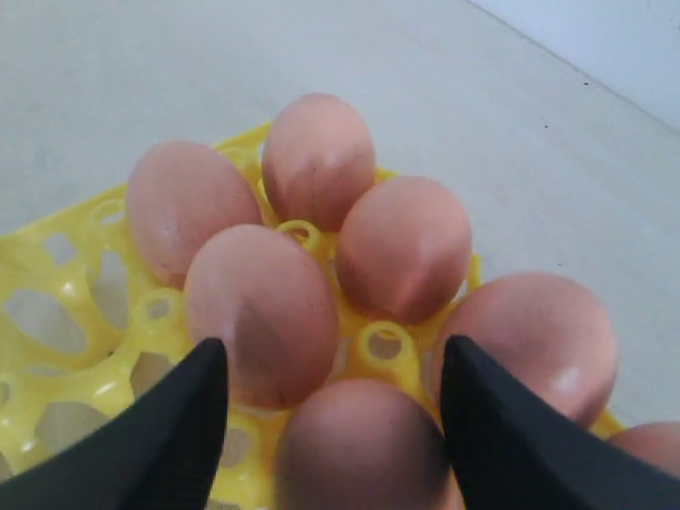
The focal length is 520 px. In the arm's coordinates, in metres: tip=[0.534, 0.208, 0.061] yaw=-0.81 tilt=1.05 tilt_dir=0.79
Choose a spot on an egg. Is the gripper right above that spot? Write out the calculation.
Egg: at (361, 446)
Going straight down, the gripper lands at: (336, 375)
Error right in the picture: about 0.005 m
Error up in the picture: about -0.018 m
Picture right, in the arm's axes = (cos(yaw), sin(yaw)) = (cos(-0.81), sin(-0.81)) = (0.689, -0.724)
Picture up, in the arm's axes = (-sin(yaw), cos(yaw)) = (0.724, 0.689)
Move = error right * picture right + error up * picture up = 0.005 * (0.689, -0.724) + (-0.018) * (0.724, 0.689) = (-0.010, -0.016) m
New position = tip + move = (0.534, 0.208) + (-0.010, -0.016) = (0.524, 0.192) m
Length of the move = sqrt((-0.010)^2 + (-0.016)^2) = 0.019 m
Lined up (within 0.02 m)? 0.019 < 0.02, so yes
